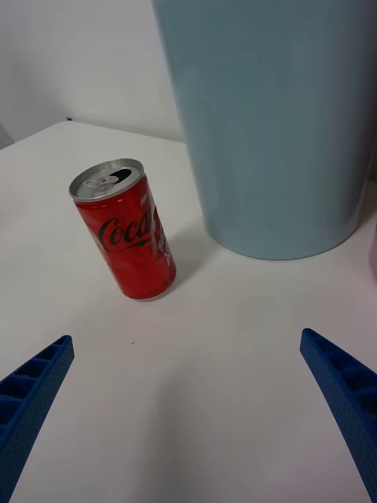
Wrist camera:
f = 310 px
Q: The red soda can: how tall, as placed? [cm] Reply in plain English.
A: It stands 10.0 cm high.
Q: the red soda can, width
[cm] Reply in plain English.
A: Looks like 4.8 cm.
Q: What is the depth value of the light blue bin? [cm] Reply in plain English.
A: The light blue bin sits about 17.3 cm away.
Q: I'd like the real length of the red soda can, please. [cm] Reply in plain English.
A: Somewhere around 11.0 cm.
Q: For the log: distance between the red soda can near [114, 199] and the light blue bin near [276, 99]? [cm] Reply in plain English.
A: Roughly 11.1 cm.
